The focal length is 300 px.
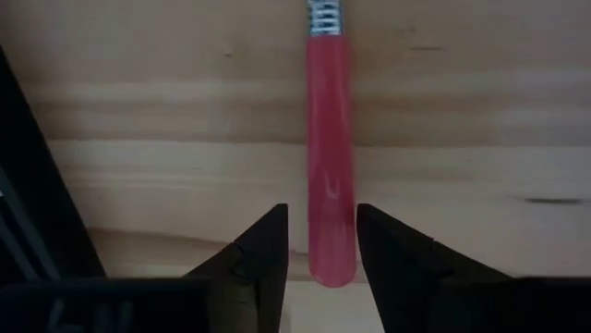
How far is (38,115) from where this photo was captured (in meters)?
0.122

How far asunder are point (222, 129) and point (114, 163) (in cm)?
5.3

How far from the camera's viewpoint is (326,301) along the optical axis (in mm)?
147

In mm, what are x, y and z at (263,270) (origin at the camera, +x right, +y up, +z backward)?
(-7, -21, -62)

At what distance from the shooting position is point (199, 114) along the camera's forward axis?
11.3cm

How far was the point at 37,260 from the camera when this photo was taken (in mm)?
138

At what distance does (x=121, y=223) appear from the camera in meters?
0.142

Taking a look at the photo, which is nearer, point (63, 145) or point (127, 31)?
point (127, 31)

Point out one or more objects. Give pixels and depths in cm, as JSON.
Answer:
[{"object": "red-handled fork", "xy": [330, 166], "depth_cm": 10.0}]

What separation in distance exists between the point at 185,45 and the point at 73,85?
0.165 ft

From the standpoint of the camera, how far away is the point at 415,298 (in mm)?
66

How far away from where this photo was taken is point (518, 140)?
0.102 meters

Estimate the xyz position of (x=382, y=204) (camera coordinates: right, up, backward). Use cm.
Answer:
(3.4, -1.4, -11.9)

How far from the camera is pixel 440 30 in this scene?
9.1cm

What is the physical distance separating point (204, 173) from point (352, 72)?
7.0cm

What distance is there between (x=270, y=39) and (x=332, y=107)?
31 mm

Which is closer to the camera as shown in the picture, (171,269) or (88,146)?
(88,146)

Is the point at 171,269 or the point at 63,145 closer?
the point at 63,145
